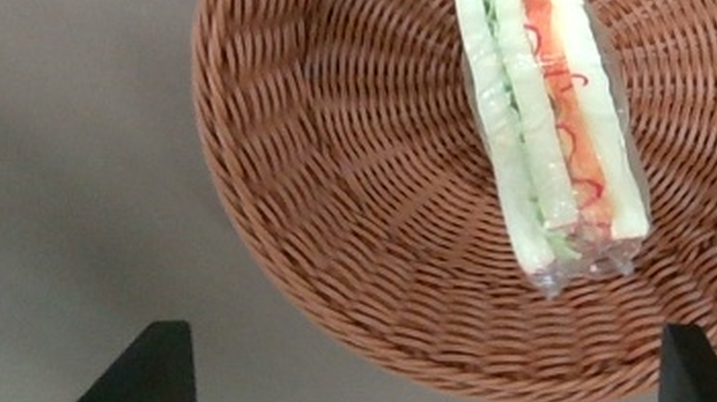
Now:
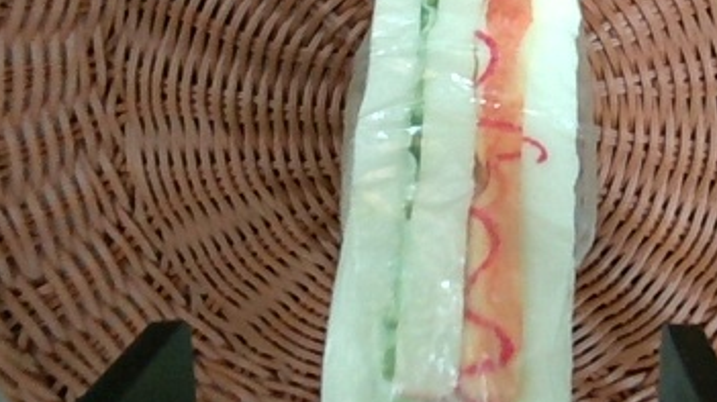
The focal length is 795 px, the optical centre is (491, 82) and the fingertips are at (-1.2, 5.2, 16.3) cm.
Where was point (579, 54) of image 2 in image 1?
[588, 15]
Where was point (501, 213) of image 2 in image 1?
[572, 120]
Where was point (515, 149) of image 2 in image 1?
[569, 83]
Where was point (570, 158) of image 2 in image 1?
[601, 76]
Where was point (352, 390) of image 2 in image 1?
[526, 236]
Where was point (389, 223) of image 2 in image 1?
[514, 148]
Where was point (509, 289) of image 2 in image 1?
[589, 158]
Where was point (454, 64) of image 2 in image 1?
[517, 49]
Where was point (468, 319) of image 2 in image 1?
[574, 182]
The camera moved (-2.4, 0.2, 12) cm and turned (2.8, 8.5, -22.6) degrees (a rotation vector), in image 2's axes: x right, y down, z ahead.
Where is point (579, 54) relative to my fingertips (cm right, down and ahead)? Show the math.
Same point in image 1: (588, 15)
Lens distortion: small
With the camera's turn undone = (588, 15) rotated by (-2.8, -8.5, 22.6) degrees = (483, 73)
Shift in x = 483 − 579 = -96 px
Pixels from centre = 483 − 491 = -8 px
Depth = (focal length × move right − pixels from centre × move ahead) ÷ shift = (795 × (-2.4) − (-8) × 12) ÷ (-96) = (-1908 − (-96)) ÷ (-96) = -1812 ÷ (-96) = 18.9 cm
Right of the camera = (x − centre x) × depth ÷ focal length = (579 − 491) × 18.9 ÷ 795 = 2.1 cm
Down from the camera = (y − centre y) × depth ÷ focal length = (54 − 82) × 18.9 ÷ 795 = -0.7 cm
From the fingertips = (right, down, depth) − fingertips = (2.1, -0.7, 18.9) − (-1.2, 5.2, 16.3) = (3.3, -5.9, 2.6) cm
Between the fingers? no
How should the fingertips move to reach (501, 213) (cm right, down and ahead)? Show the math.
Same point in image 1: (572, 120)
Lens distortion: small
With the camera's turn undone = (572, 120) rotated by (-2.8, -8.5, 22.6) degrees = (428, 163)
Shift in x = 428 − 501 = -73 px
Pixels from centre = 428 − 491 = -63 px
Depth = (focal length × move right − pixels from centre × move ahead) ÷ shift = (795 × (-2.4) − (-63) × 12) ÷ (-73) = (-1908 − (-756)) ÷ (-73) = -1152 ÷ (-73) = 15.8 cm
Right of the camera = (x − centre x) × depth ÷ focal length = (501 − 491) × 15.8 ÷ 795 = 0.2 cm
Down from the camera = (y − centre y) × depth ÷ focal length = (213 − 82) × 15.8 ÷ 795 = 2.6 cm
From the fingertips = (right, down, depth) − fingertips = (0.2, 2.6, 15.8) − (-1.2, 5.2, 16.3) = (1.4, -2.6, -0.5) cm
Between the fingers? no
